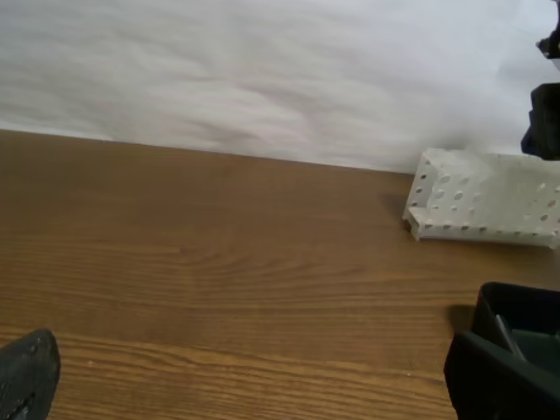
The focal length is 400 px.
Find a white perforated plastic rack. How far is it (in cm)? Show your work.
Position in the image: (488, 197)
Edge pixels: (494, 240), (501, 155)
Span in pixels = √((501 − 494)² + (240 − 155)²) = 85 px
Real span ≈ 10.1 cm
Distance = focal length × real span ÷ span in pixels = 400 × 10.1 ÷ 85 = 47.5 cm
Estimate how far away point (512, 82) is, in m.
0.553
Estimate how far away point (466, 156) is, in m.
0.468
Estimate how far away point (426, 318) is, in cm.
35.5
